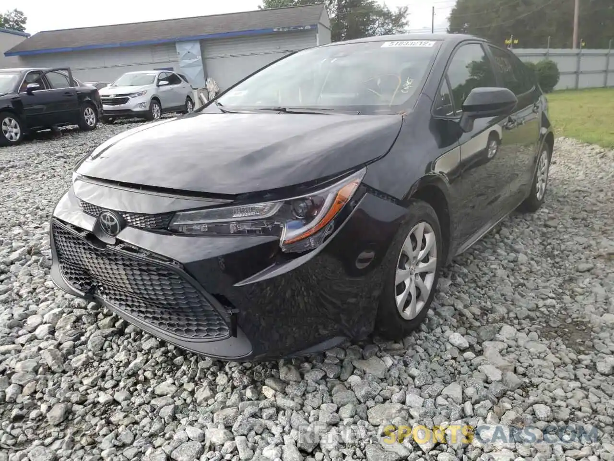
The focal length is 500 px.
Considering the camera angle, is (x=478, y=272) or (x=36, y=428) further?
(x=478, y=272)

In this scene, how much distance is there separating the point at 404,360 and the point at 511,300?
44.2 inches

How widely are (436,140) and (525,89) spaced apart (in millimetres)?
2114

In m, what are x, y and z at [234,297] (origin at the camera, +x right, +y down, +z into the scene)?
(-0.29, 0.27, 1.97)

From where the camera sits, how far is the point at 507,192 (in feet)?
12.4

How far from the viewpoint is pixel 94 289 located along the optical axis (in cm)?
246

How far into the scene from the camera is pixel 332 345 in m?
2.19

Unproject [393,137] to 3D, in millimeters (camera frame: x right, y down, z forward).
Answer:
(431, -462, 2479)

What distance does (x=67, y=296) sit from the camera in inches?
127

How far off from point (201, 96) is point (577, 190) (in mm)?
9725

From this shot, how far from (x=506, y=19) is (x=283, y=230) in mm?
58388

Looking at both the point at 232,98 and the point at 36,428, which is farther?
the point at 232,98

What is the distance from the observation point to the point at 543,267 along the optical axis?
3.80 meters

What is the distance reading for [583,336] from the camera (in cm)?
284

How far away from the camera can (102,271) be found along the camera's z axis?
2301 mm

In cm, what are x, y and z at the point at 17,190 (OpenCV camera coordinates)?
(-359, -50, 620)

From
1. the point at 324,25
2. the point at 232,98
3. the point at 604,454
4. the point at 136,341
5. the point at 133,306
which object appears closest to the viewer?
the point at 604,454

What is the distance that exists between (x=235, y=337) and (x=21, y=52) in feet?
104

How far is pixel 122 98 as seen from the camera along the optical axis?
1365 cm

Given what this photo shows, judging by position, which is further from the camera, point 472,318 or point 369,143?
point 472,318

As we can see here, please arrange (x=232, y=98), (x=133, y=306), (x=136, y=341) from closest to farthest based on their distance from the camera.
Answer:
1. (x=133, y=306)
2. (x=136, y=341)
3. (x=232, y=98)

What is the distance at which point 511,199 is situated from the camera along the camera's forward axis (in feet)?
13.0

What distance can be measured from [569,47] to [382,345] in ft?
179
